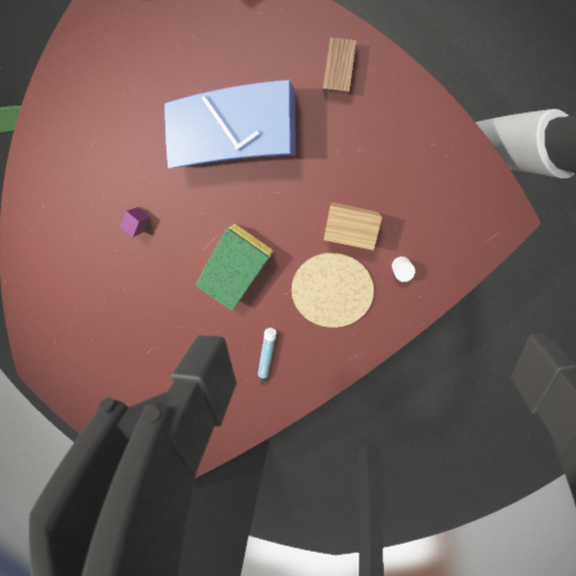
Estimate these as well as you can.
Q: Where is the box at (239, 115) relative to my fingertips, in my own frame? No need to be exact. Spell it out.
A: Left: eleven centimetres; up: eleven centimetres; forward: twenty-one centimetres
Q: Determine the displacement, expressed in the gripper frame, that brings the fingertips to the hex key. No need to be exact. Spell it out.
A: Left: twelve centimetres; up: ten centimetres; forward: twenty centimetres
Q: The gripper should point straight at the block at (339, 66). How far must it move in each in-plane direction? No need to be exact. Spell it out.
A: Left: one centimetre; up: seventeen centimetres
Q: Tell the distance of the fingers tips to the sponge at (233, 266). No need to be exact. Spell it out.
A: Twenty-six centimetres
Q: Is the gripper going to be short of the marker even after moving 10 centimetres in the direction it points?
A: Yes
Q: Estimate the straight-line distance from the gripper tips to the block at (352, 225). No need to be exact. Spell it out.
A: Twenty-one centimetres
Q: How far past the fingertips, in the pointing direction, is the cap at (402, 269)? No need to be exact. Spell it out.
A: Twenty-two centimetres
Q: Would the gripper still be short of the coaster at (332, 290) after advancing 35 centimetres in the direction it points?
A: No
